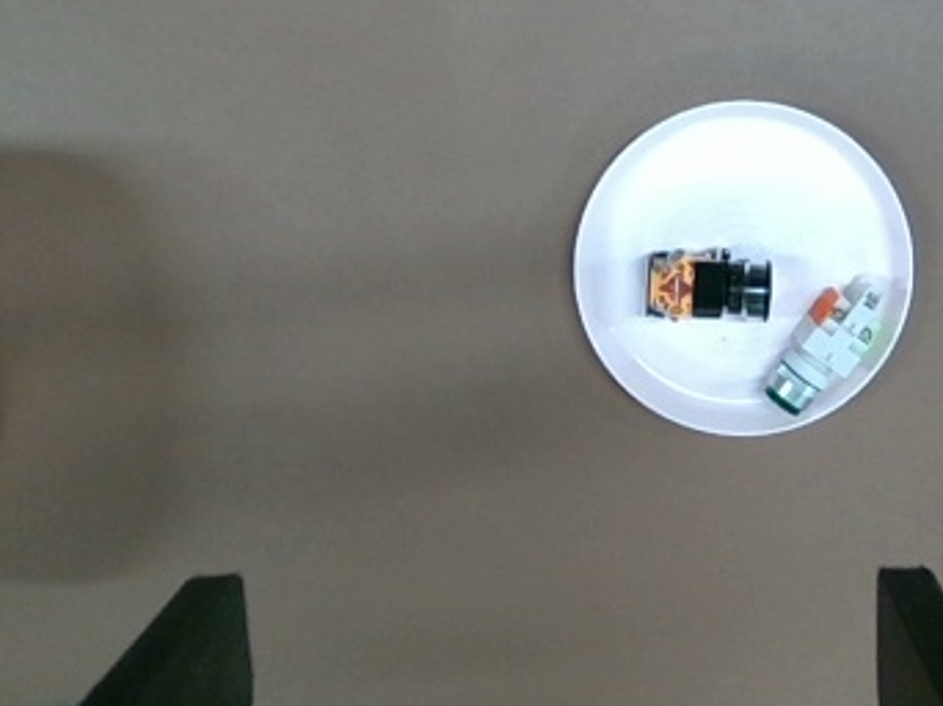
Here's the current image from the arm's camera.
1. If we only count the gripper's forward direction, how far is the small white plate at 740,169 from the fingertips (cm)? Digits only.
43.3
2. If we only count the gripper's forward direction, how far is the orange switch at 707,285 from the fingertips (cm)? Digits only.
40.7
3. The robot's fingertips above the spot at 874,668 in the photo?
yes
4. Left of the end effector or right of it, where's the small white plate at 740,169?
right
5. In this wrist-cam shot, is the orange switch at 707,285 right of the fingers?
yes
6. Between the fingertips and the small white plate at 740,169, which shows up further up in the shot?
the small white plate at 740,169
